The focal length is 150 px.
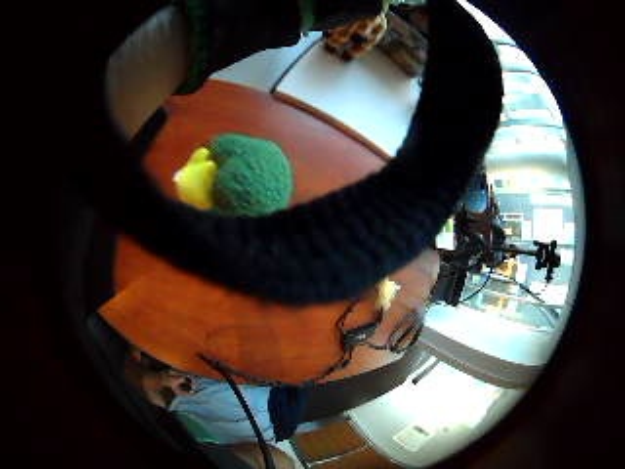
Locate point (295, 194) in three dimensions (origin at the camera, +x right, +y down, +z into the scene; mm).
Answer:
(-38, -54, 260)

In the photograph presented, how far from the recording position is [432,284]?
482mm

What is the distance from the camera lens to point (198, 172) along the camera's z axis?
159 mm

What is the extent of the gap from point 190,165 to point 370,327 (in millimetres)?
485

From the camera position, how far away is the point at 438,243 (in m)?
0.400

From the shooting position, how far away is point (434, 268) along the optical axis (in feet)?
1.563

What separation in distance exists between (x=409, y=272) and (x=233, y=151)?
50.4 cm

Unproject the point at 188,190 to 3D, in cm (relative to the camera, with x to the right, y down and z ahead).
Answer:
(-17.3, -4.6, 15.8)

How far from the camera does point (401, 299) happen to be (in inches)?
15.56

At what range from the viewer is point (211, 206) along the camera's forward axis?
0.170 meters

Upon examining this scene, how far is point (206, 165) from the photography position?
0.161 metres

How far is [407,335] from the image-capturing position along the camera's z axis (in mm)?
406

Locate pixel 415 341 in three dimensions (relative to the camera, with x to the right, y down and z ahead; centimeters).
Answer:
(38.0, 45.2, 42.0)

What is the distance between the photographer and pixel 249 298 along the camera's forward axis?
23.4 centimetres
